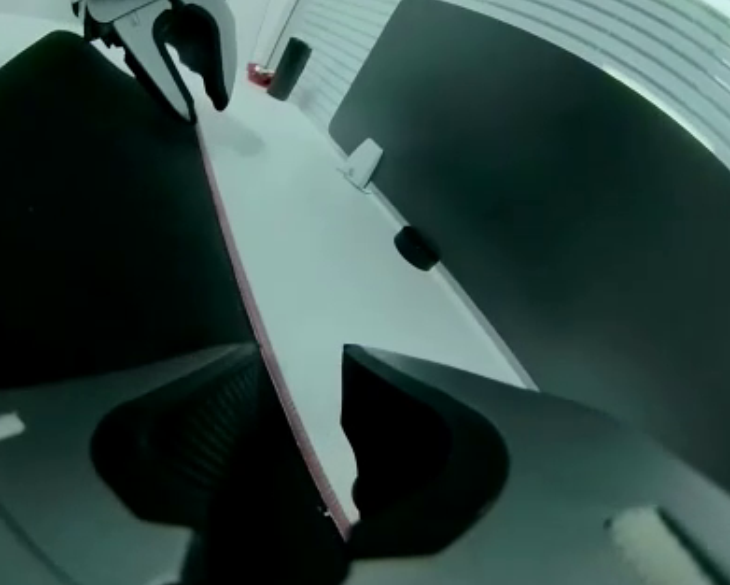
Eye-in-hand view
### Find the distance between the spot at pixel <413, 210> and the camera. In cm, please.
31.5 centimeters

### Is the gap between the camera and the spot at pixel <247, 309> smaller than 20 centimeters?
yes

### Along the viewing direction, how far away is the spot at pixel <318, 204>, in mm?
269 millimeters

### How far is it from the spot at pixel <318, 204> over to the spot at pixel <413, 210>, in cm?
11.2 centimeters

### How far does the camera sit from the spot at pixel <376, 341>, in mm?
202 millimeters

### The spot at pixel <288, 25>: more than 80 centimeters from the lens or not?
no

